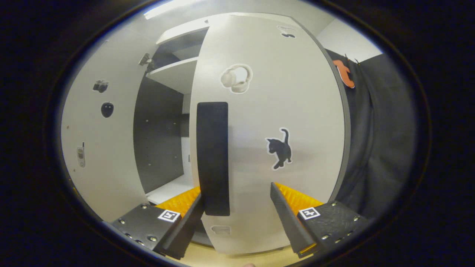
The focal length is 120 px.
The true width of the handle at [212, 159] is 3 centimetres.
The handle at [212, 159] has a depth from the camera of 12 centimetres.
